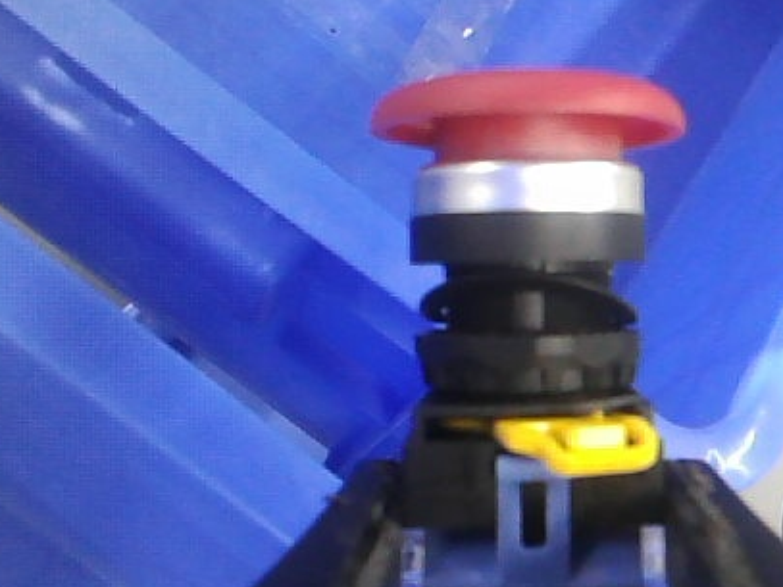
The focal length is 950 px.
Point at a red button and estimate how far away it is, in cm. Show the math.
Pixel: (530, 110)
Edge pixels: (371, 118), (681, 111)
Size in the image = √((681 − 371)² + (118 − 111)²) = 310 px
True size ≈ 3.7 cm
Distance = focal length × true size ÷ size in the image = 950 × 3.7 ÷ 310 = 11.3 cm
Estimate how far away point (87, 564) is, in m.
0.31
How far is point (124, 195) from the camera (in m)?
0.22
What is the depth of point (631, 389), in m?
0.12
